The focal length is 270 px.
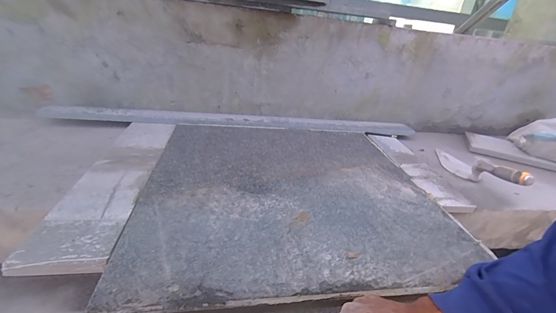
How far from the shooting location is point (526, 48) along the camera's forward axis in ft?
3.204

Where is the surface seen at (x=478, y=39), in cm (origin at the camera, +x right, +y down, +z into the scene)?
(69.3, -40.6, 93.9)

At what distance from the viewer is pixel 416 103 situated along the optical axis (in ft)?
3.276

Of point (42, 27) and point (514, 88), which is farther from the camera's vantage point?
point (514, 88)

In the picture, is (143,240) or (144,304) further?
(143,240)

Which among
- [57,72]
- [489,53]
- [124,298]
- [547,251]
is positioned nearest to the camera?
[547,251]

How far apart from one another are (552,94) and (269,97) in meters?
1.112

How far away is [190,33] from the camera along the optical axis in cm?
80.1

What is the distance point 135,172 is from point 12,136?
43.3 cm

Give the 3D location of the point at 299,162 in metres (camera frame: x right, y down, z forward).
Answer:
(0.054, 0.016, 0.682)

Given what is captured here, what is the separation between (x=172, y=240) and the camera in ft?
1.368

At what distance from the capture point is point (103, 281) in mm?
345

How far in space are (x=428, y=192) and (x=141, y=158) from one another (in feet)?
2.202

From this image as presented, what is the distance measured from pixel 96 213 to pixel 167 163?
17.8 cm

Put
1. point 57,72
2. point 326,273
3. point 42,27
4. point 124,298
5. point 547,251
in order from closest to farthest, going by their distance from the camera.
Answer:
point 547,251 → point 124,298 → point 326,273 → point 42,27 → point 57,72

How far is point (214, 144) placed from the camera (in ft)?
2.370

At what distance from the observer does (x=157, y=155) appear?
65.7cm

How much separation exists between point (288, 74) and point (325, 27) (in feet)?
0.595

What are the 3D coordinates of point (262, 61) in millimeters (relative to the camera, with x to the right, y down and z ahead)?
(-48, -304, 869)

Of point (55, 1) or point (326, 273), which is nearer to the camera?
point (326, 273)

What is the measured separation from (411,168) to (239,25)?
64.0 centimetres

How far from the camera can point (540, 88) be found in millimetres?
1044

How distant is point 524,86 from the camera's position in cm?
103.3
